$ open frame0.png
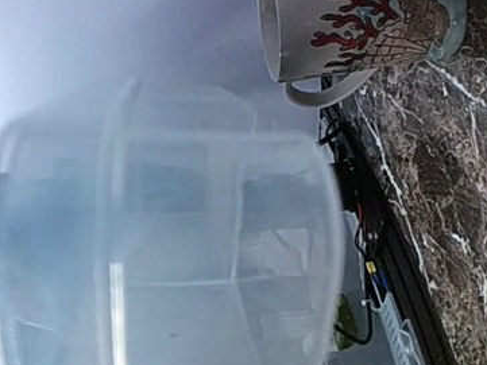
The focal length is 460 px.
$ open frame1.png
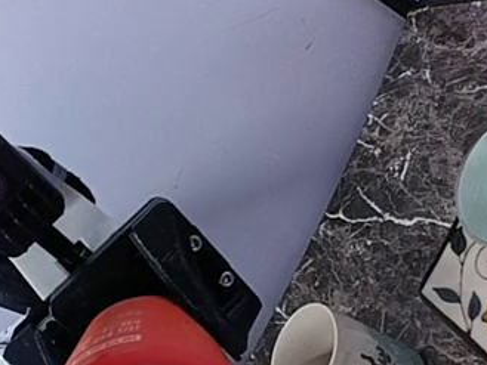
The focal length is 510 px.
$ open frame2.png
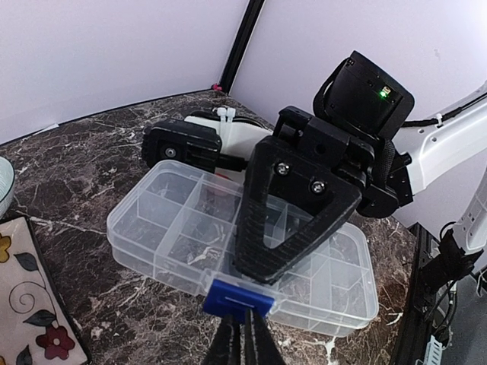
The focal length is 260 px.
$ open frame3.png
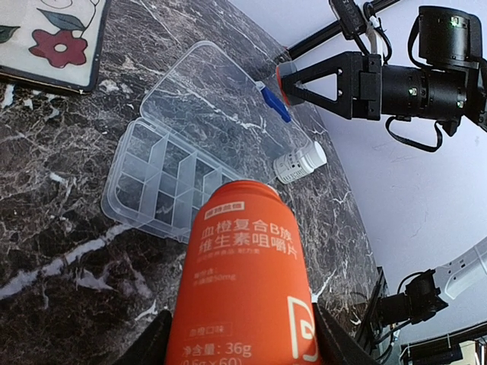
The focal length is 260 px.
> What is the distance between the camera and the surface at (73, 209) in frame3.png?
0.116 m
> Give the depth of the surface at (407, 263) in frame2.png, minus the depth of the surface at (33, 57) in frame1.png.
-0.161 m
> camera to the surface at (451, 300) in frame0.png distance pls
0.359 m
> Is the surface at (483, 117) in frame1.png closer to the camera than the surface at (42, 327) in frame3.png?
nope
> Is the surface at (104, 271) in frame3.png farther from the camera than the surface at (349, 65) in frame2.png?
nope
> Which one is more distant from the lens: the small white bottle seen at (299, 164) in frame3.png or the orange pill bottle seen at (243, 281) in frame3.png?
the small white bottle
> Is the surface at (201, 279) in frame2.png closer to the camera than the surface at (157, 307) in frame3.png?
yep
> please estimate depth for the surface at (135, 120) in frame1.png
0.688 m
